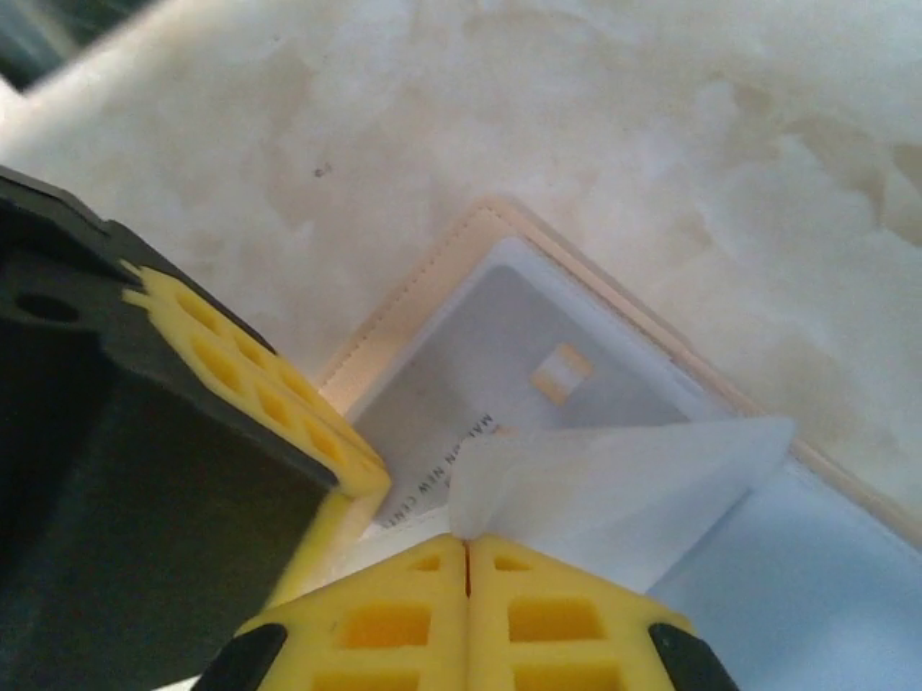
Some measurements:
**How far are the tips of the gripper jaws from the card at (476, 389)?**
4.8 cm

